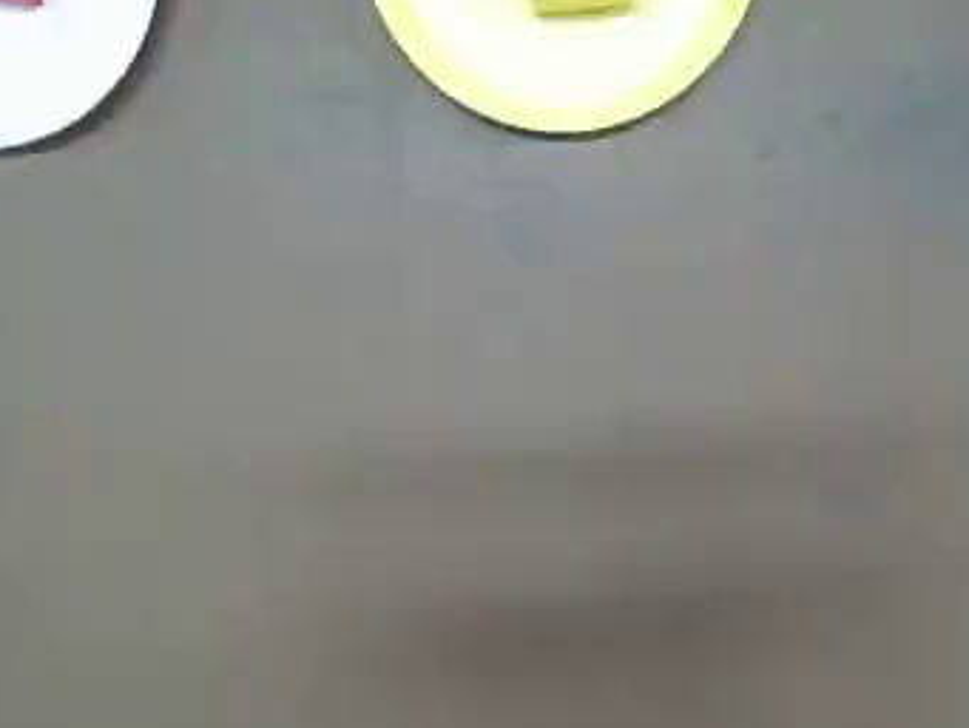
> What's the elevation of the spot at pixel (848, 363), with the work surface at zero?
0.0 cm.
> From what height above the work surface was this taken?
55.6 cm.
